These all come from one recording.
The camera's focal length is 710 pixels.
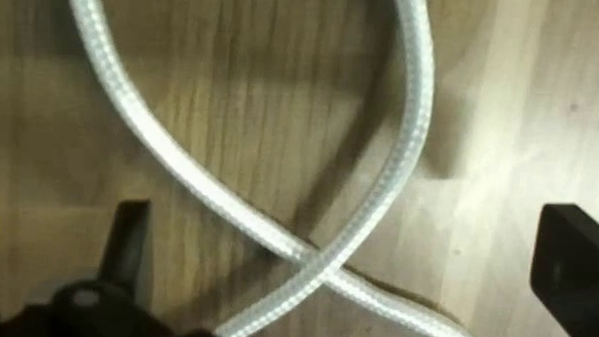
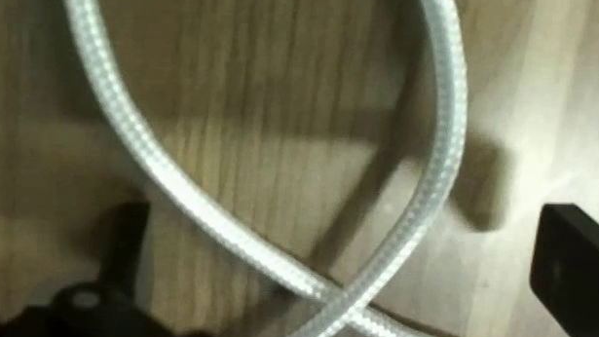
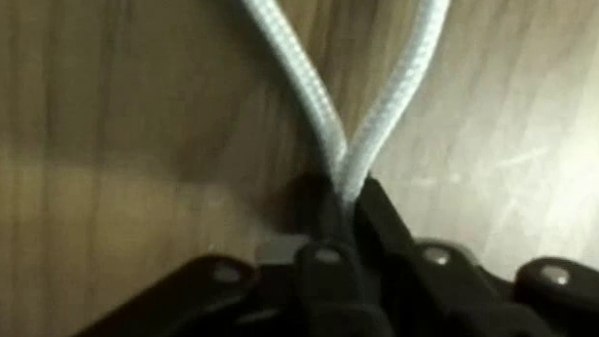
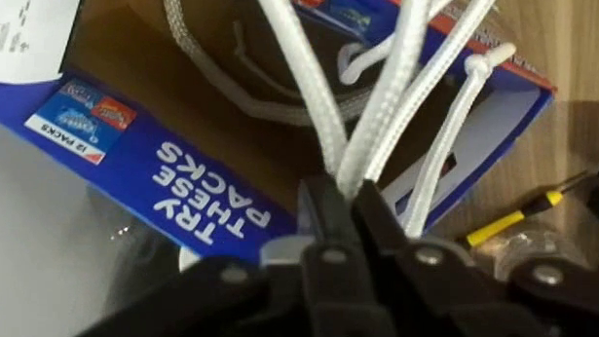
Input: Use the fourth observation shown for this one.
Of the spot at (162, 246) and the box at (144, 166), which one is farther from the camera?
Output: The spot at (162, 246) is deeper.
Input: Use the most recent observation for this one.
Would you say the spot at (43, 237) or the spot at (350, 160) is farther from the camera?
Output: The spot at (43, 237) is further away.
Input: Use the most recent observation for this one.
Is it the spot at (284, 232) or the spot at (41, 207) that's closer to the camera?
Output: Looks like the spot at (284, 232).
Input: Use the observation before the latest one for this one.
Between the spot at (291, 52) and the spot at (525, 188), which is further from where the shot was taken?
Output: The spot at (525, 188).
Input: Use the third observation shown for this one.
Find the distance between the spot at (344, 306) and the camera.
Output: 10.8 centimeters, roughly.
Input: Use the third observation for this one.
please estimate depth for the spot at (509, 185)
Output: Approximately 18.2 centimeters.
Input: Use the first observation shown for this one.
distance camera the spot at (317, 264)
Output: Approximately 17.8 centimeters.
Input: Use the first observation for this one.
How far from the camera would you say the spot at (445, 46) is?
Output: It's 17.2 centimeters away.
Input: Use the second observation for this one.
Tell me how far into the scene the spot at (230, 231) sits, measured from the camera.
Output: 15.7 centimeters, roughly.
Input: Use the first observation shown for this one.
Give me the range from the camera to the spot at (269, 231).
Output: That's 17.7 centimeters.
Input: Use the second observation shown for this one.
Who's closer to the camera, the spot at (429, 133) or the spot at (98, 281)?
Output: I'd say the spot at (98, 281).
